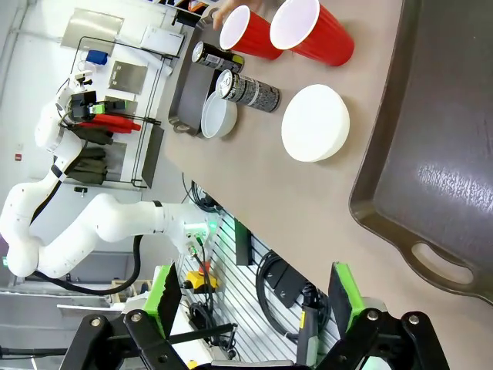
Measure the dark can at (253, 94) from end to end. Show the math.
Physical size ≈ 11.9 cm
Opposite edges: (217, 81), (278, 103)
Size in the image = √((278 − 217)² + (103 − 81)²) = 65 px
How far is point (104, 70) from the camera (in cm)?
354.0
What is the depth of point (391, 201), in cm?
31.9
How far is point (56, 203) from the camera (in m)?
3.948
